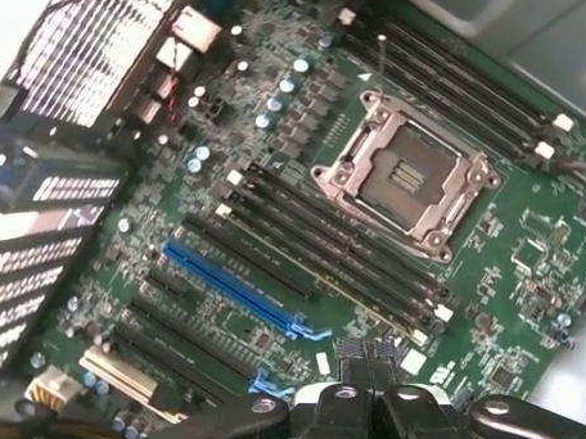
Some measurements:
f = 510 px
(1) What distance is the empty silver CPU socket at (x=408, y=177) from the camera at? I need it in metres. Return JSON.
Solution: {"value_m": 0.31}
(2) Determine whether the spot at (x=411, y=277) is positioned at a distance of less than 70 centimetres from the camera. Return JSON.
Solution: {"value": true}
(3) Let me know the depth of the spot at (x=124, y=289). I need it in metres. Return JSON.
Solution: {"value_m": 0.33}
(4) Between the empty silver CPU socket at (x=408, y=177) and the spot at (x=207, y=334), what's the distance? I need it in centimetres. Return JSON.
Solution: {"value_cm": 16}
